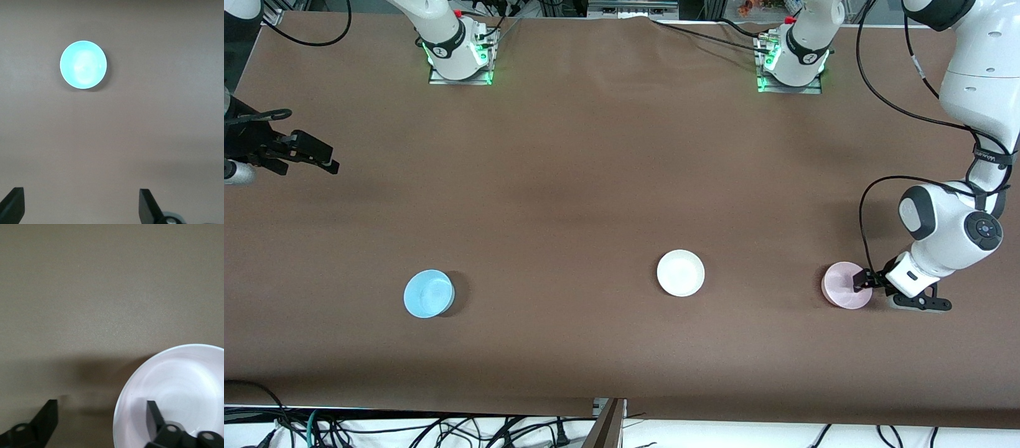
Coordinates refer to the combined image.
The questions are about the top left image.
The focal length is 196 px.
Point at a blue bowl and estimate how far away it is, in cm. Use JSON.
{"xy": [82, 66], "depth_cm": 52.8}
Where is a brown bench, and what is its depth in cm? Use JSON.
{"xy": [186, 116], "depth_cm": 52.9}
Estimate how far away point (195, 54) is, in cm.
50.9
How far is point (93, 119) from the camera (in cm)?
54.8
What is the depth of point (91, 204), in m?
0.58
